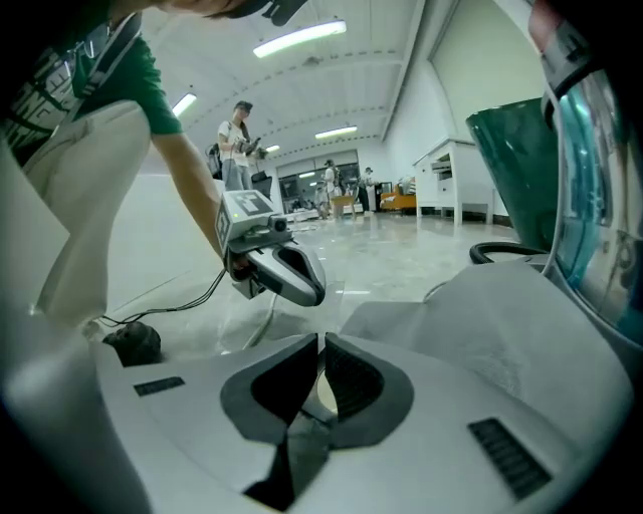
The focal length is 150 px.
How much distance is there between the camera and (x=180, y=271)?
64.9 centimetres

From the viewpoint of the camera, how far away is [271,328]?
0.234m

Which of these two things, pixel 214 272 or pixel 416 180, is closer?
pixel 214 272

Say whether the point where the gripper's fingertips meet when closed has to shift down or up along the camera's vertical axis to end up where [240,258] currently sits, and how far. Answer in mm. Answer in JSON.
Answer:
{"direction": "up", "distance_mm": 56}

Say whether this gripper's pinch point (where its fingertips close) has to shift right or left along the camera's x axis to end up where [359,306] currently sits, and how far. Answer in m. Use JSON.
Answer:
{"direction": "right", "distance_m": 0.071}

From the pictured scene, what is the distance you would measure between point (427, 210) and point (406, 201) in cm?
49.1

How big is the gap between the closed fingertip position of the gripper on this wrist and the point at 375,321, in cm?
14.3

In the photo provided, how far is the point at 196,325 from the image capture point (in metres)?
0.249

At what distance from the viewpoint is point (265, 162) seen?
202.42 inches

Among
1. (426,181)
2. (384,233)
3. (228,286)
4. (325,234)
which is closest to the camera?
(228,286)

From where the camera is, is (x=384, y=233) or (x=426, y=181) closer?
(x=384, y=233)

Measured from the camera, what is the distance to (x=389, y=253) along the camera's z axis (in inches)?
21.05

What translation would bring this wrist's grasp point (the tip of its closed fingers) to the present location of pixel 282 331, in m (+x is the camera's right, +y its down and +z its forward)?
(-0.056, 0.059, 0.117)

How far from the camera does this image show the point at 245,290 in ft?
0.752

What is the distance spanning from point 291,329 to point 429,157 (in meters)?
2.002

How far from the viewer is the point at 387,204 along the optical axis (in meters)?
2.979

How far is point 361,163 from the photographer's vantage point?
4.574m

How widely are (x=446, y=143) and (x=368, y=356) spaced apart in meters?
1.724

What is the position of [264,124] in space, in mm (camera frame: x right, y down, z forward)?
(-1511, -3535, 3048)

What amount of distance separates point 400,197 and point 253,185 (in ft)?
8.462

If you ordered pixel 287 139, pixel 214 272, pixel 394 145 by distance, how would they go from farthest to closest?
pixel 287 139, pixel 394 145, pixel 214 272

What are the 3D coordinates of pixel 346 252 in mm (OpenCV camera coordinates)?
(95, -33, 620)

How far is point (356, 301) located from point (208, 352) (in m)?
0.269

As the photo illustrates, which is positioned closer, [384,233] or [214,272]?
[214,272]

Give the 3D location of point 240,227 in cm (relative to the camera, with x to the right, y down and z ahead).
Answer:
(-10.6, -4.3, 18.1)

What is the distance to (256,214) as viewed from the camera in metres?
0.197

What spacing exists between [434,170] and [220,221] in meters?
1.591
